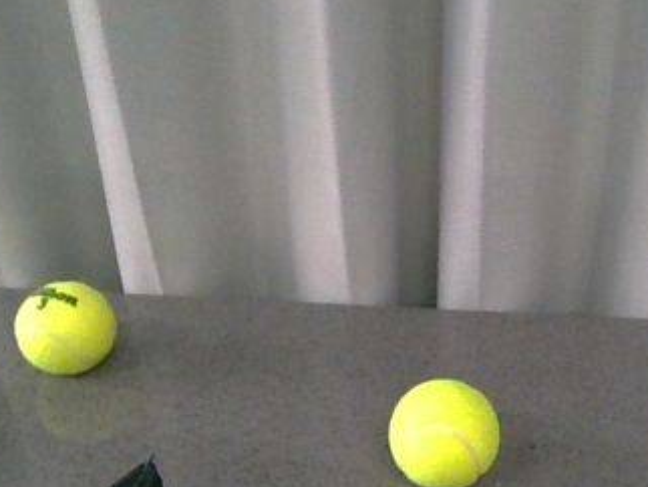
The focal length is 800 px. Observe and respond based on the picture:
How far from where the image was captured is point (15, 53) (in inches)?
26.31

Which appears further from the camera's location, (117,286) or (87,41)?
(117,286)

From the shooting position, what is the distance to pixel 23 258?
74.6 cm

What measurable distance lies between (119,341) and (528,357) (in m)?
0.325

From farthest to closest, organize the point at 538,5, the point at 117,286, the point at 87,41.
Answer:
1. the point at 117,286
2. the point at 87,41
3. the point at 538,5

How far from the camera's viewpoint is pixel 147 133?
2.124 ft

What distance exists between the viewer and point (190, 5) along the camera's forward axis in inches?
24.21

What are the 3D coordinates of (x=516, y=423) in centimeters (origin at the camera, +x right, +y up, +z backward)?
(13.2, -12.3, -53.1)

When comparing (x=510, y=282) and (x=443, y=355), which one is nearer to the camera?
(x=443, y=355)

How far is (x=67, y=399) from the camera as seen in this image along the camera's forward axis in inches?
23.24

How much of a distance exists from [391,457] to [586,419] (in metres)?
0.140

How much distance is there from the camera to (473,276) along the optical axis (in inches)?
25.97

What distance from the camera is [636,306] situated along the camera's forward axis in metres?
0.658

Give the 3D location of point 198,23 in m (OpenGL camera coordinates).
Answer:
(-0.091, 0.162, -0.623)

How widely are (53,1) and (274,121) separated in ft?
0.597

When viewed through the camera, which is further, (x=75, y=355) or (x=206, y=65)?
(x=206, y=65)

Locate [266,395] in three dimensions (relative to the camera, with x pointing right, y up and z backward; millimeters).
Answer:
(-40, -110, -580)

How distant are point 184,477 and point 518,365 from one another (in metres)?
0.257

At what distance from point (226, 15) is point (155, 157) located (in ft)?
0.407

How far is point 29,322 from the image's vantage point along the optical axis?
22.97 inches

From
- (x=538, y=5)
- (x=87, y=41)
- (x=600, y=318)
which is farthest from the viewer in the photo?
(x=600, y=318)

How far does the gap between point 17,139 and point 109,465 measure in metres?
0.308

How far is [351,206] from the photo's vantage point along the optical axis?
65.0cm
